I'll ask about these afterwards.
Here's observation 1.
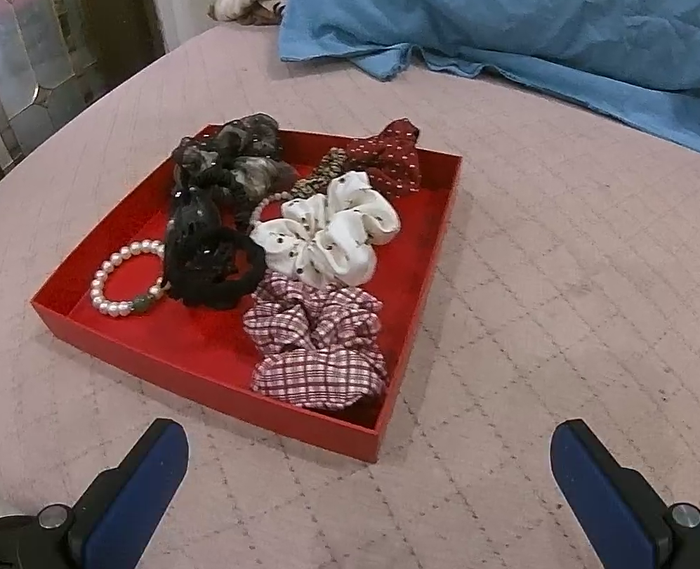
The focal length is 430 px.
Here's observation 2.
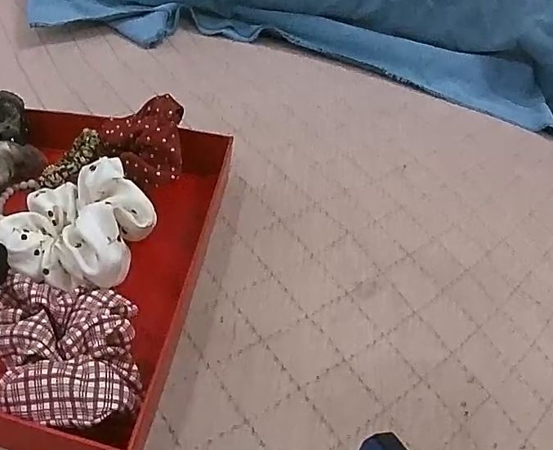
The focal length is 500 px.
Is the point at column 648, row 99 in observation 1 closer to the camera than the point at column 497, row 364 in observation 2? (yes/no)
No.
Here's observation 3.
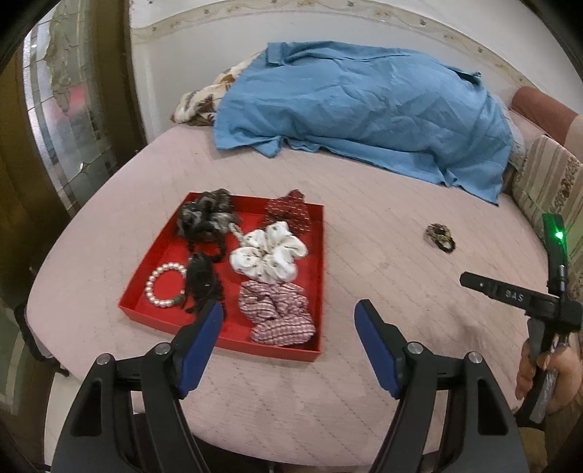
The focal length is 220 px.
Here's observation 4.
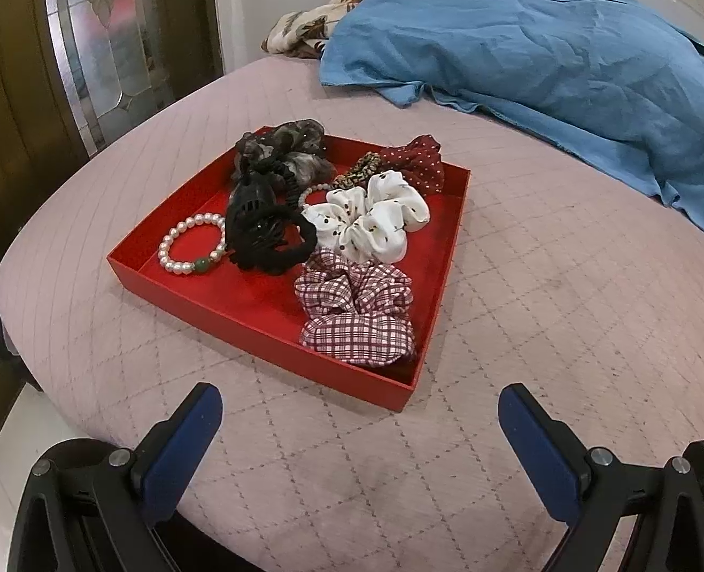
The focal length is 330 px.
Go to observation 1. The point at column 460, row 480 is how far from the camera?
Around 187 mm.
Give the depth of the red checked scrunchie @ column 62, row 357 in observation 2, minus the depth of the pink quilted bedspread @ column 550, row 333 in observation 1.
-50 mm.
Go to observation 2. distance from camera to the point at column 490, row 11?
Around 547 mm.
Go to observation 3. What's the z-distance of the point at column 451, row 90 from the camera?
Around 425 mm.
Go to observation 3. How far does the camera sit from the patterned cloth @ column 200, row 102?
Around 608 mm.
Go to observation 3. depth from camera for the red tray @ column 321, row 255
Around 299 mm.
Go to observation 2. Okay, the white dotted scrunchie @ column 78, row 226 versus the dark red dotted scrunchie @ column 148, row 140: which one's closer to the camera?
The white dotted scrunchie.
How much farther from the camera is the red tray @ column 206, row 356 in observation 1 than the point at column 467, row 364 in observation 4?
38 mm.
